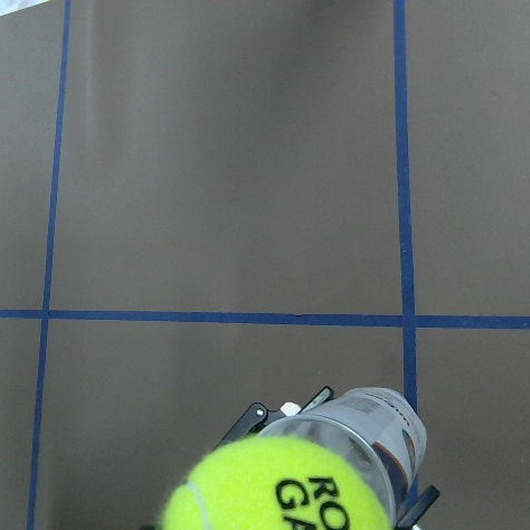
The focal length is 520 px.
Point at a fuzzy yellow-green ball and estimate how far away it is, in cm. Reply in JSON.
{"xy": [272, 485], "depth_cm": 12.2}
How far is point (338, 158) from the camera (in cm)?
46.6
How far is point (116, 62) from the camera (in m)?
0.59
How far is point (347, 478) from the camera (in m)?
0.13
